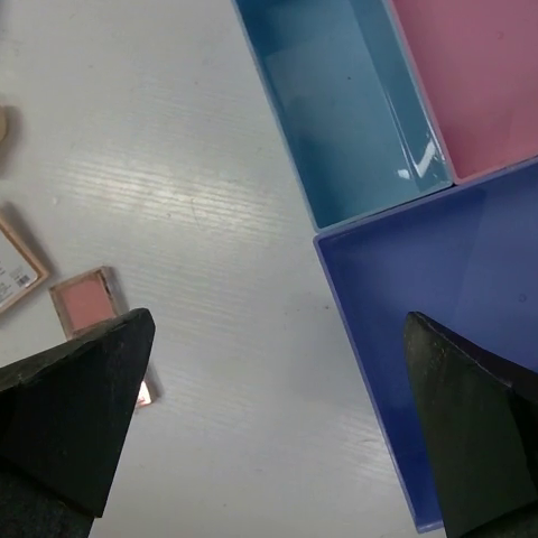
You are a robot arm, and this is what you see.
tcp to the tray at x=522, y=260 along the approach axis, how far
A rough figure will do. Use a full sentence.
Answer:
The fingertips would draw even with the tray at x=522, y=260 after a forward move of 0.10 meters.
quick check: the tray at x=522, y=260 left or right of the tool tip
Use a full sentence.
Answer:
With the gripper as reference, the tray at x=522, y=260 sits to the right.
